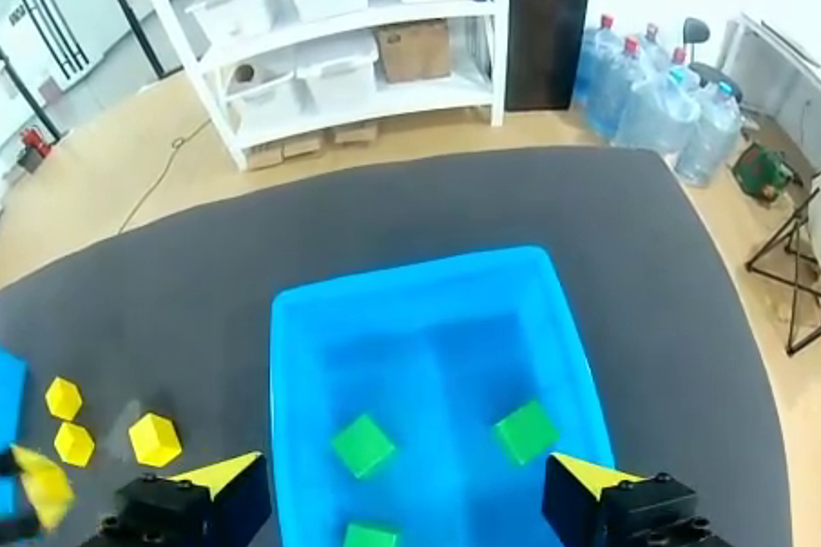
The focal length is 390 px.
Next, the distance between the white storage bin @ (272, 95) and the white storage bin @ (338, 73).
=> 26.1 cm
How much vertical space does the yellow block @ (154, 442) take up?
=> 3.0 cm
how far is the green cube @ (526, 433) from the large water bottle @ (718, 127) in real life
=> 137.4 cm
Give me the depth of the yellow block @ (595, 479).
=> 8.7 cm
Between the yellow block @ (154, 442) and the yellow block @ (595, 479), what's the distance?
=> 29.2 cm
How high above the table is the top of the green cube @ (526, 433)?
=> 4.0 cm
